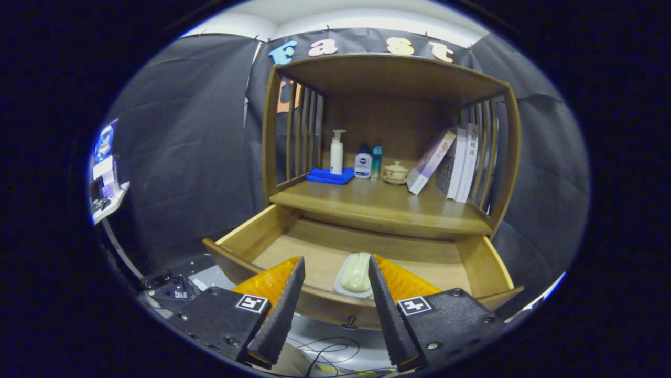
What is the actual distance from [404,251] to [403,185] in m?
0.286

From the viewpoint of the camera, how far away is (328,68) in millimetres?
290

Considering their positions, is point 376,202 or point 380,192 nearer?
point 376,202

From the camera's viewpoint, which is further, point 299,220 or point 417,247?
point 299,220

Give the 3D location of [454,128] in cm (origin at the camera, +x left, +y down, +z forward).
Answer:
(-34.1, -21.4, 38.4)

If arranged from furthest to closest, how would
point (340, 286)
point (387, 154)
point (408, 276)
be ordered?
1. point (387, 154)
2. point (340, 286)
3. point (408, 276)

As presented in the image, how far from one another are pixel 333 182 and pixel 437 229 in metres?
0.347

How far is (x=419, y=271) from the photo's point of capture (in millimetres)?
296

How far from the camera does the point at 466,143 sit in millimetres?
362

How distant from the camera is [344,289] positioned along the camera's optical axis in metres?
0.239

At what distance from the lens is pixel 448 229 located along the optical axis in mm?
275

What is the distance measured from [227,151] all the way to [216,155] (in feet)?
0.280

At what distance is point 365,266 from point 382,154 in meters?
0.472

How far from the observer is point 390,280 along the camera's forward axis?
100 mm

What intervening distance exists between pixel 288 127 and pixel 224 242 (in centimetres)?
35.8

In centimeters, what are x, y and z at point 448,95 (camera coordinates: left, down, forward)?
(-32.7, -33.2, 34.1)

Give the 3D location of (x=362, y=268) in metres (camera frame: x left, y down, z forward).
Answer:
(-0.040, 0.160, 0.275)

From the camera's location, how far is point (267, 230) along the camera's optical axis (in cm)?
35.6

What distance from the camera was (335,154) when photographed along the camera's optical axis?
1.912 feet

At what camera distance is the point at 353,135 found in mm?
618

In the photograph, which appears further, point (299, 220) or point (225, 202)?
point (225, 202)

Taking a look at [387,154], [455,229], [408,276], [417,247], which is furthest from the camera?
[387,154]

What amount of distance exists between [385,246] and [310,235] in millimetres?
194
